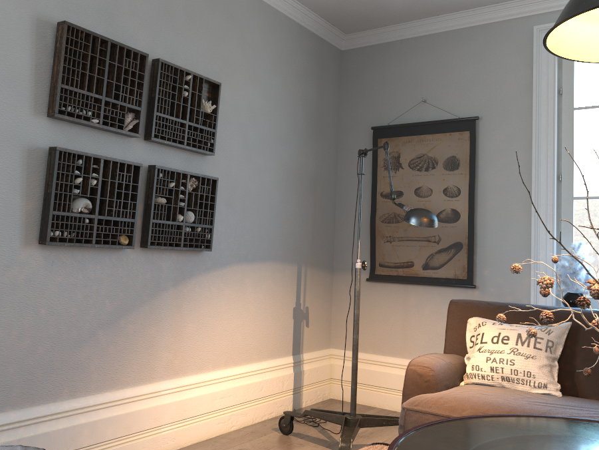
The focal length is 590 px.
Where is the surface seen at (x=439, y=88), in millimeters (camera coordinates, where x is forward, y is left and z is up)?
(4121, -983, 958)

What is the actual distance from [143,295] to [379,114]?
7.54 ft

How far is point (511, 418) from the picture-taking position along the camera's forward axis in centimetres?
212

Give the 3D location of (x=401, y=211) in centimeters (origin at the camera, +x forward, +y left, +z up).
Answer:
(418, -72, 10)

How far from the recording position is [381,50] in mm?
4401

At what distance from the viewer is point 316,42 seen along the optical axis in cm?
428

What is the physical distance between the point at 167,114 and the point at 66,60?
611 millimetres

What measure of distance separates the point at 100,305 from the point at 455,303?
192 cm

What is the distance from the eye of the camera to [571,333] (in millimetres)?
2985

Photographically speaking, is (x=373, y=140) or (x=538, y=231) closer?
(x=538, y=231)

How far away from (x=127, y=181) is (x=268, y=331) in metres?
1.49

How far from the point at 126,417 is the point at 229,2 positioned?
236 centimetres

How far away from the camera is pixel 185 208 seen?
309 centimetres

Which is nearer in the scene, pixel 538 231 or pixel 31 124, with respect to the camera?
pixel 31 124

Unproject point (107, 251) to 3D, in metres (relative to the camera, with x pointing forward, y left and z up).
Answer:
(2.77, 0.90, -0.12)

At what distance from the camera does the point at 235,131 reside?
353 centimetres

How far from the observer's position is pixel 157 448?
9.80 ft

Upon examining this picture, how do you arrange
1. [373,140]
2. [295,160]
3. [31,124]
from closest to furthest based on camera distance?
[31,124]
[295,160]
[373,140]

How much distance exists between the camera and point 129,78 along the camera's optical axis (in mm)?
2776

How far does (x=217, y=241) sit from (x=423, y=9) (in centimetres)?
212

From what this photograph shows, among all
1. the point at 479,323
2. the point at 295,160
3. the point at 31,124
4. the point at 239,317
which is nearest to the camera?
the point at 31,124

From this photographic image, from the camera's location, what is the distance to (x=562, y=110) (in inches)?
146
